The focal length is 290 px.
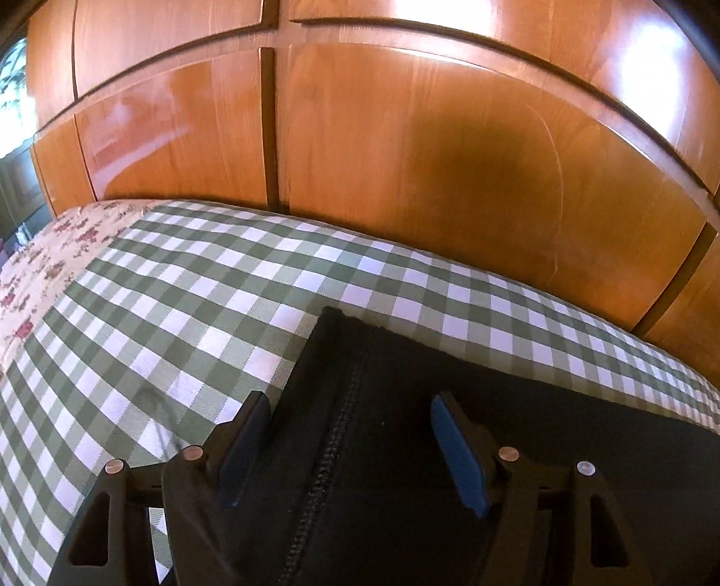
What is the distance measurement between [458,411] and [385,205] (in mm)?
172

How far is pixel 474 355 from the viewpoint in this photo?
0.146 meters

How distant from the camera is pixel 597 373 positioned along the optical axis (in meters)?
0.142

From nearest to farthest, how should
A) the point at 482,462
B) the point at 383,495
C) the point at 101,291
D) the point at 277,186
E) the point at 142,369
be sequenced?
the point at 482,462
the point at 383,495
the point at 142,369
the point at 101,291
the point at 277,186

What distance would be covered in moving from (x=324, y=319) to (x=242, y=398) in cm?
5.8

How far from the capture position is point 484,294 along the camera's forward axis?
0.182 metres

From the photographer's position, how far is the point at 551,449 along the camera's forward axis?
10.5 cm

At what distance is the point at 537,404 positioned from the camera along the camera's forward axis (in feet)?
0.401

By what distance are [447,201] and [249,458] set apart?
20.3cm

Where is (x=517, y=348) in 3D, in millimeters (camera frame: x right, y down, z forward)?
(93, 31, 152)

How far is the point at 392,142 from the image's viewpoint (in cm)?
19.1

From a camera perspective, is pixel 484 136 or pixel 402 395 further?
pixel 484 136

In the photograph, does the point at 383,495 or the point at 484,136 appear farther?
the point at 484,136

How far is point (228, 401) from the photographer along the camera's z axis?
116 mm

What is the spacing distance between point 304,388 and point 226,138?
227mm

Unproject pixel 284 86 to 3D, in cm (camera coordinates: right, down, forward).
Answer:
(-5.8, -16.5, 18.3)

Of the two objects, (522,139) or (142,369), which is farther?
(522,139)

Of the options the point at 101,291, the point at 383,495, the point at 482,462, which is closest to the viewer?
the point at 482,462

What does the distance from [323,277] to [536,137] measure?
0.563 ft

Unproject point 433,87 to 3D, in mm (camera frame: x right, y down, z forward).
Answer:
(49, -136, 153)

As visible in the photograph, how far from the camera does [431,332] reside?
0.508ft

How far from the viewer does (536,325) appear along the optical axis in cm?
16.7

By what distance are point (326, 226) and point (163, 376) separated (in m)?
0.159
